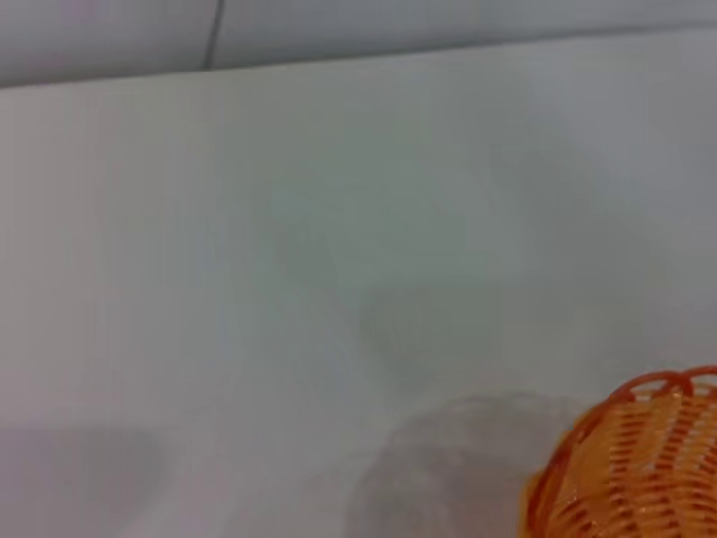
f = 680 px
camera to the surface at x=305, y=370 distance pls
No need to be exact. Answer: Approximately 305 mm
Need depth of the surface at x=536, y=286 from the camera. No need to be exact. Answer: Approximately 374 mm
Say the depth of the surface at x=64, y=149. No need to be exact. Answer: Approximately 327 mm
distance from camera to the surface at x=674, y=182? No need to be exact. Answer: Approximately 463 mm
Find the distance between the surface at x=555, y=155 and the camera. No need to be exact. Answer: Approximately 436 mm
In terms of depth, which comes first from the camera: the surface at x=692, y=36 or the surface at x=582, y=368? Answer: The surface at x=582, y=368
What is the direct line distance between the surface at x=305, y=370 and the surface at x=555, y=155? No need to be exact. Answer: Approximately 232 mm
Between the surface at x=536, y=286 and the surface at x=64, y=149, how far is it? No need to be exact. Answer: Approximately 251 mm
